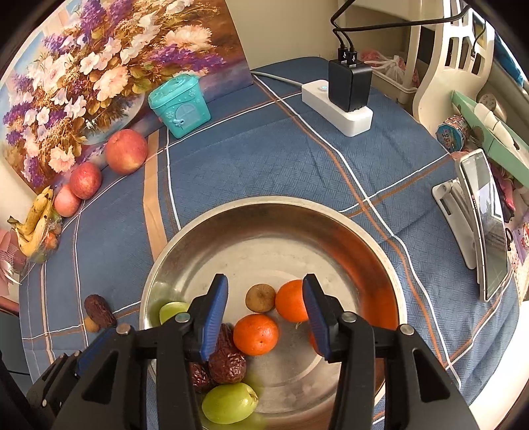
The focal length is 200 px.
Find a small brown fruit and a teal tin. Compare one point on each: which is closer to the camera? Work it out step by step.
Small brown fruit: at (260, 297), depth ~ 15.6 cm
Teal tin: at (180, 104), depth ~ 24.0 cm
Compare the depths: 15.6 < 24.0
Closer: small brown fruit
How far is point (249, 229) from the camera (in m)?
0.193
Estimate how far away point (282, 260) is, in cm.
18.5
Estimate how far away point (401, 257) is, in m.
0.160
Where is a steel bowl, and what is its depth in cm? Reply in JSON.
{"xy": [264, 211], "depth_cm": 18.2}
